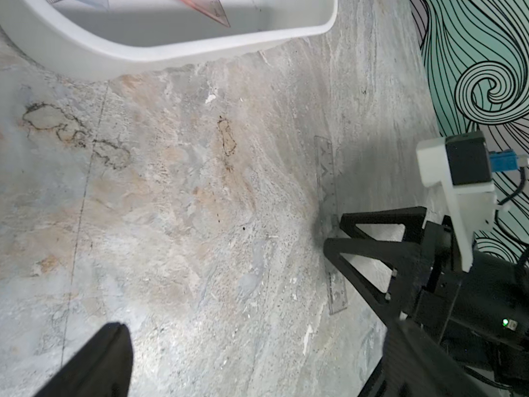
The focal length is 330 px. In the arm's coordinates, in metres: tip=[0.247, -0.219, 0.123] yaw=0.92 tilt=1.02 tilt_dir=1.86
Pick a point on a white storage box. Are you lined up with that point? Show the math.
White storage box: pixel (83, 35)
Spot straight below the gripper: (107, 300)
Error right in the image ≈ -0.046 m
Error up in the image ≈ 0.095 m
Image right, in the arm's axes = (cos(yaw), sin(yaw)) = (cos(0.92), sin(0.92)) = (0.606, 0.796)
Image up, in the arm's axes = (-sin(yaw), cos(yaw)) = (-0.796, 0.606)
Move = error right * image right + error up * image up = -0.046 * (0.606, 0.796) + 0.095 * (-0.796, 0.606) = (-0.103, 0.021) m
New position = tip + move = (0.247, -0.219) + (-0.103, 0.021) = (0.144, -0.198) m
Distance to move = sqrt((-0.103)^2 + 0.021^2) = 0.105 m
Lined up (within 0.02 m)? 0.105 >= 0.02, so no
